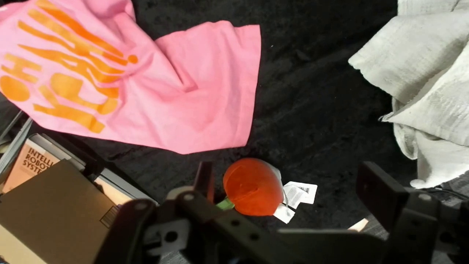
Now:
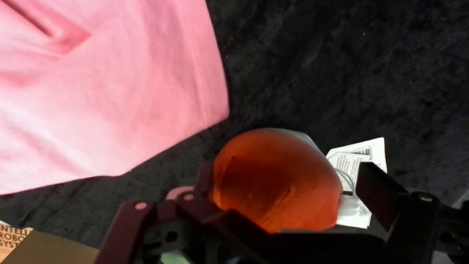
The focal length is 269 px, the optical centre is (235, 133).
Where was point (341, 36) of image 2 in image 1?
[310, 130]
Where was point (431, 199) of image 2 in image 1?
on the gripper
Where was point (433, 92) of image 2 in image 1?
[345, 172]
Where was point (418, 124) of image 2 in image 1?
[334, 184]
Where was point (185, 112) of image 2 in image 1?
[227, 138]
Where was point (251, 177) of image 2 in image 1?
[247, 178]
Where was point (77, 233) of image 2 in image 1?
[137, 175]
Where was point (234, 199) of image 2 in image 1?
[236, 184]
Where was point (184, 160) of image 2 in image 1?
[213, 158]
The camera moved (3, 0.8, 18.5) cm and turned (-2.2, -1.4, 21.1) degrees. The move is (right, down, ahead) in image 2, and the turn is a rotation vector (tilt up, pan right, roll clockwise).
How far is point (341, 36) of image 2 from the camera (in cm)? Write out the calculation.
Match in image 1: (310, 130)
Lens distortion: small
Without the rotation = (310, 130) rotated by (2.2, 1.4, -21.1) degrees = (309, 92)
Parallax in y = 92 - 36 = 56 px
Pixels from centre = 92 - 133 = -41 px
Depth = (focal length · move down - pixels from centre · move ahead) / parallax = (269 · 0.8 - (-41) · 18.5) / 56 = (215.2 - (-758.5)) / 56 = 973.7 / 56 = 17.4 cm
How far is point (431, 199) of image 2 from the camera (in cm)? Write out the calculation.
Match in image 1: it moves with the camera, so can't triangulate
Depth by eye ≈ 11.4 cm
